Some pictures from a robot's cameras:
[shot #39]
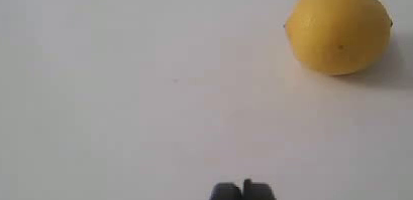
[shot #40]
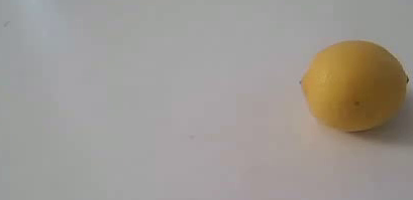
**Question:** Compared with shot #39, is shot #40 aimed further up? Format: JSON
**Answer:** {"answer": "yes"}

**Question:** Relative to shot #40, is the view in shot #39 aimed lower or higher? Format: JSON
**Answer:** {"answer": "lower"}

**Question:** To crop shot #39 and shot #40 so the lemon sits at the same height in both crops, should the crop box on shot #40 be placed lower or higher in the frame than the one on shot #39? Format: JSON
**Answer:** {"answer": "lower"}

